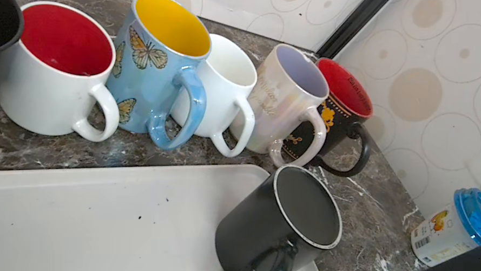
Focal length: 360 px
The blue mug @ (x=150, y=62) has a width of 8.3 centimeters.
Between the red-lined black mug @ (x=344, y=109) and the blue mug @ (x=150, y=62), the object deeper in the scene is the red-lined black mug.
